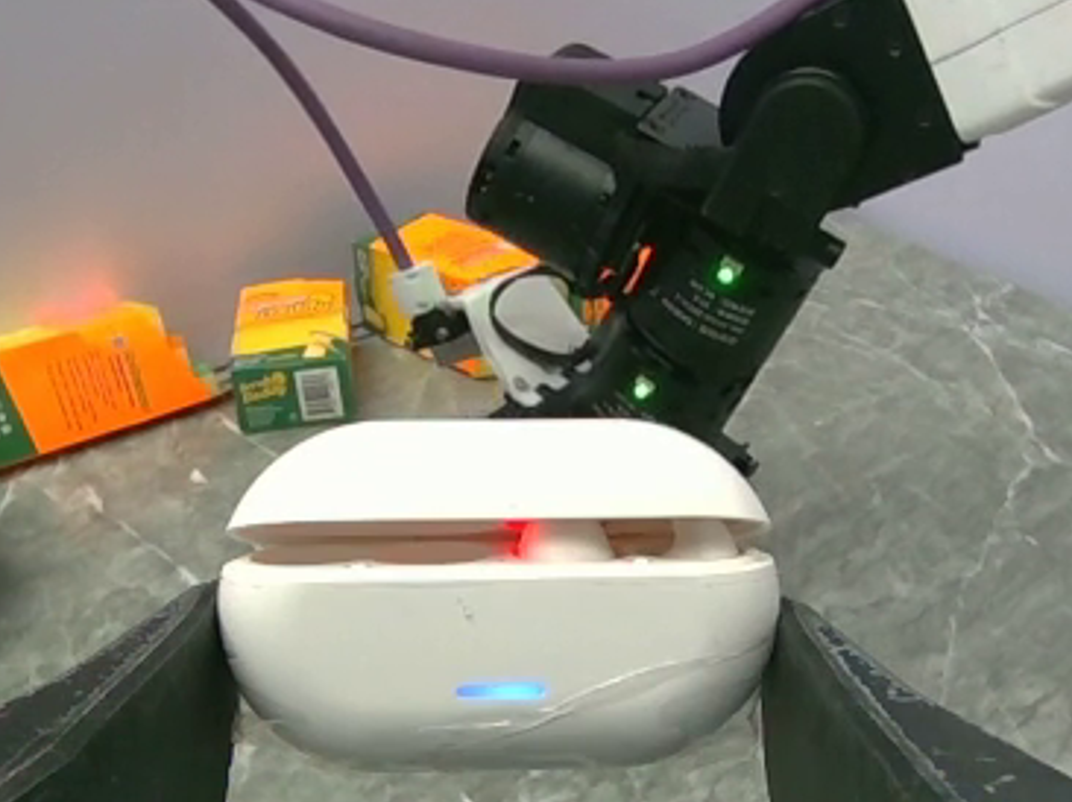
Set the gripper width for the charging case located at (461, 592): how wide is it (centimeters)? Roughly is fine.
Best guess: 4 centimeters.
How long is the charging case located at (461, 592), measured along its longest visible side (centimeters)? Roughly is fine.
I make the charging case located at (461, 592) about 6 centimeters.
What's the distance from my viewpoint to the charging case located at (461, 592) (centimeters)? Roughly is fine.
13 centimeters.
